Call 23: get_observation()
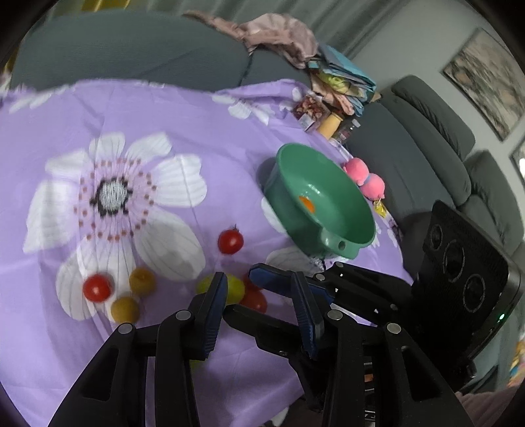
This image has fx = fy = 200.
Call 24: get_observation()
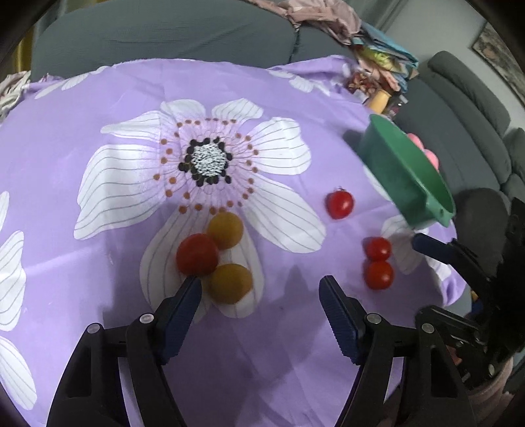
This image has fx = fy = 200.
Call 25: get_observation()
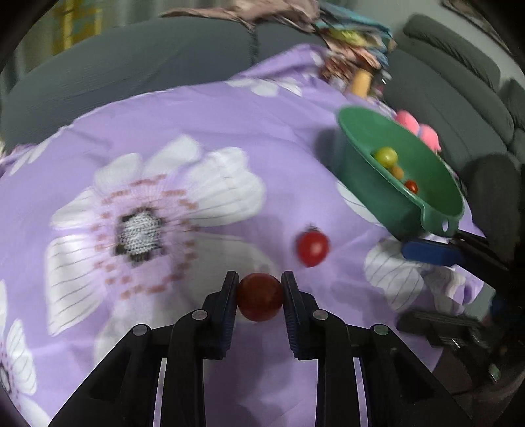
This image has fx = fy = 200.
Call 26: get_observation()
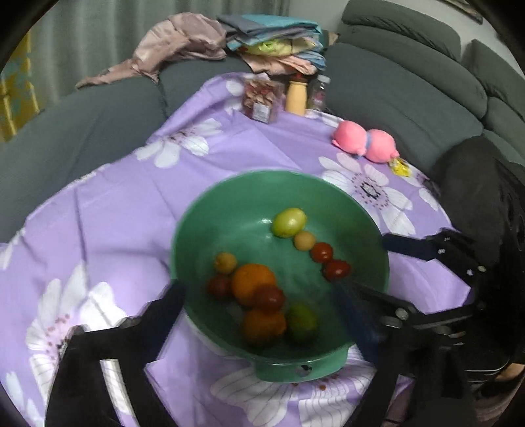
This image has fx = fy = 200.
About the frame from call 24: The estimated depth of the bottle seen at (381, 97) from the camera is 572 millimeters.
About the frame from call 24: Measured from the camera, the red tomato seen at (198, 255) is 114 millimeters away.
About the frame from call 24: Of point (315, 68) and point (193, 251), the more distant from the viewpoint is point (315, 68).
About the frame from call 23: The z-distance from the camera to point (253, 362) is 161 millimeters.
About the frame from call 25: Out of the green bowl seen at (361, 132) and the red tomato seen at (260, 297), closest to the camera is the red tomato.
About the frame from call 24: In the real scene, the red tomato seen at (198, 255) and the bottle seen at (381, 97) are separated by 852 millimeters, point to point.
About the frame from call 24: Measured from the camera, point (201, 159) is 159 millimeters away.
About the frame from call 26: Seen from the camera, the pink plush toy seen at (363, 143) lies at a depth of 423 millimeters.
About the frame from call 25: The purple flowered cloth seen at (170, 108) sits 278 millimeters from the camera.
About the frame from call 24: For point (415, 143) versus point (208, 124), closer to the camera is point (208, 124).
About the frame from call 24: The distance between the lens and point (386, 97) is 563 millimeters.
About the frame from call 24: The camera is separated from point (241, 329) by 118 millimeters.
